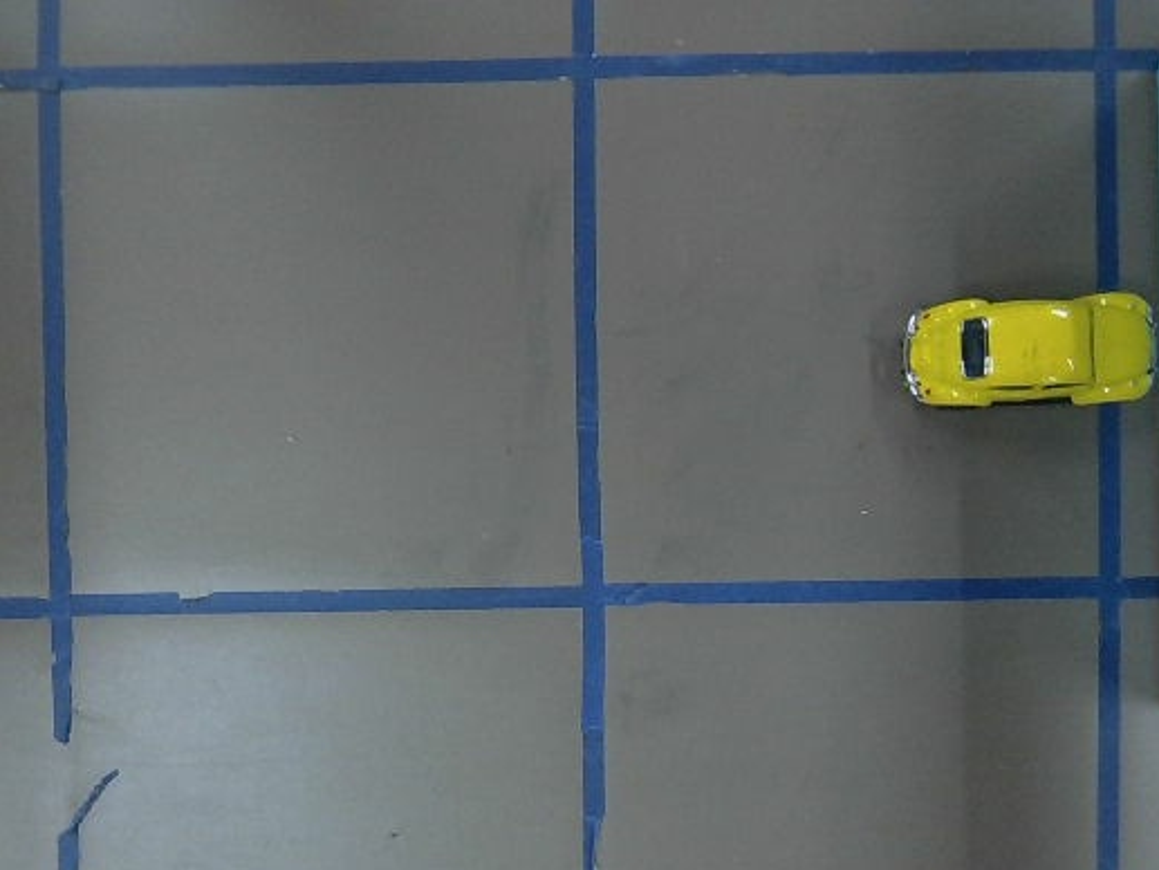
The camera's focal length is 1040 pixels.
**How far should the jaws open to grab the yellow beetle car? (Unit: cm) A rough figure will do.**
approximately 4cm

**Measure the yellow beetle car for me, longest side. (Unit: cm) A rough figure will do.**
approximately 11cm

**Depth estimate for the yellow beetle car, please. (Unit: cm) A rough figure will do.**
approximately 44cm

